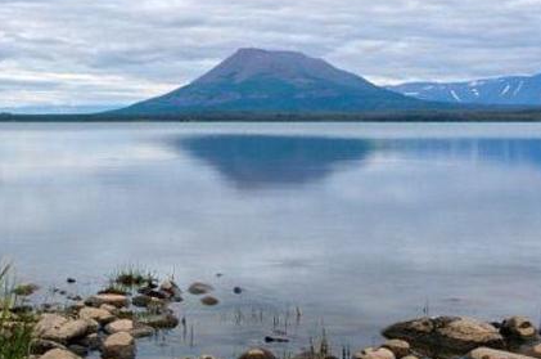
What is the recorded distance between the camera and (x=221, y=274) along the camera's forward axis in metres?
24.9

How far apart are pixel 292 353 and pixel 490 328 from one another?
3.80 m

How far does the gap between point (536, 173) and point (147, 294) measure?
163 feet

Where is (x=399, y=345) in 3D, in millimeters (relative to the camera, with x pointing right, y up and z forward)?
(2143, -2765, 16095)

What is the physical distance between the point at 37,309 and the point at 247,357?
19.7 ft

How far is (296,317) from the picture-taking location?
1961 centimetres

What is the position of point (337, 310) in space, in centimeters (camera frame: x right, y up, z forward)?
(141, -276, 2034)

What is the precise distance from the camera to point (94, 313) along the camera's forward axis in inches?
736

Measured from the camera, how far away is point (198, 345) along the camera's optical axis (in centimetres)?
1704

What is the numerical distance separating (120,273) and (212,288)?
3.30 metres

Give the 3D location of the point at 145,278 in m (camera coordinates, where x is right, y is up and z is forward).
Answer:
(-3.03, -2.41, 23.60)

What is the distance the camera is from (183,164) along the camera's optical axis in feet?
246

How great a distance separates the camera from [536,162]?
78.6 meters

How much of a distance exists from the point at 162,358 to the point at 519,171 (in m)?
55.5

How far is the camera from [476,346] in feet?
55.7

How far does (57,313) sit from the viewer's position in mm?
18969

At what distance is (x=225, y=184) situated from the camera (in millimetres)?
55018
